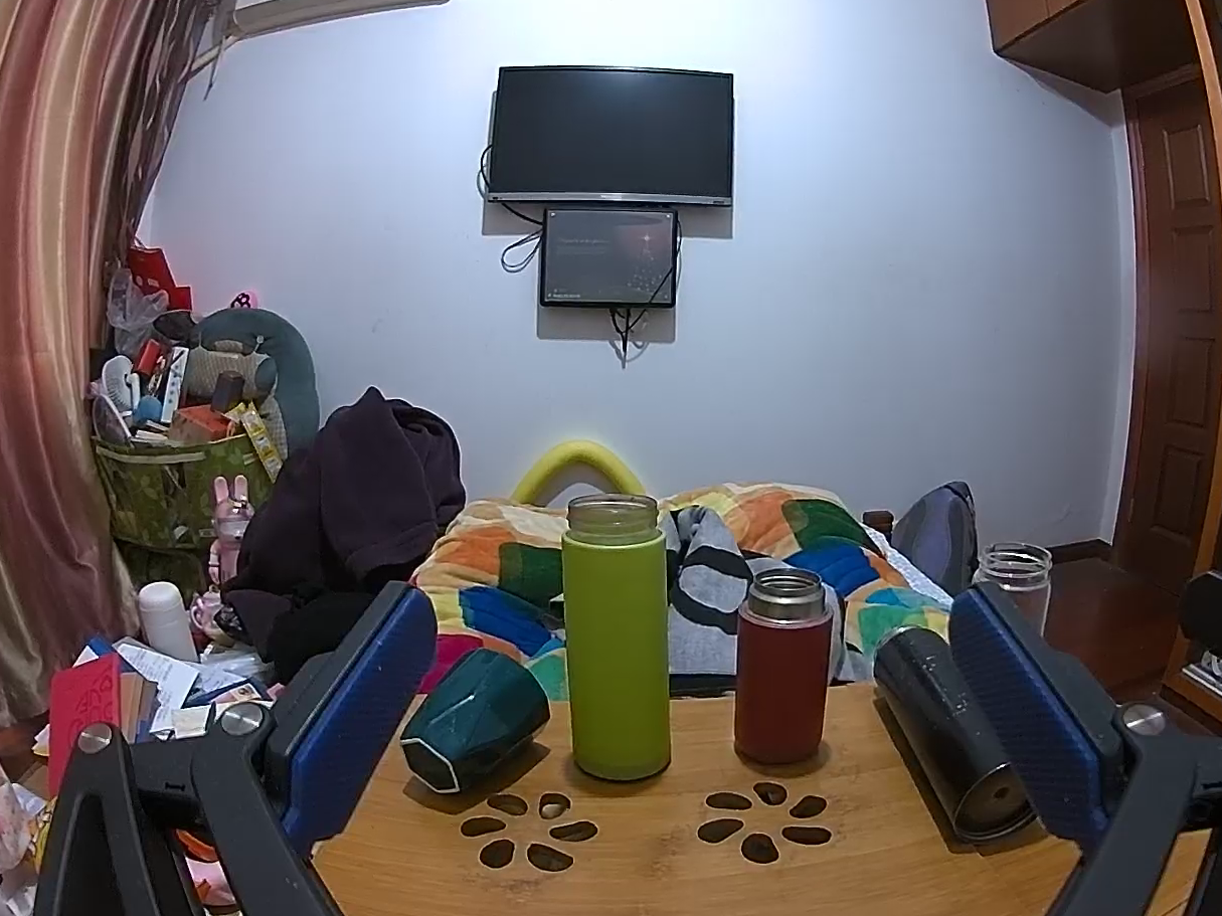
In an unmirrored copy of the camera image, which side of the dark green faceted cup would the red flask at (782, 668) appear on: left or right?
Right
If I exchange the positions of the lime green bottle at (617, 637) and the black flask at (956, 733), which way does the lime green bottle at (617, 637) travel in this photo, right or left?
Right
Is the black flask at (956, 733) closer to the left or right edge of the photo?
Right
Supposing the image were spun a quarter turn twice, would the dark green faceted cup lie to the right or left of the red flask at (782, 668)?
Right
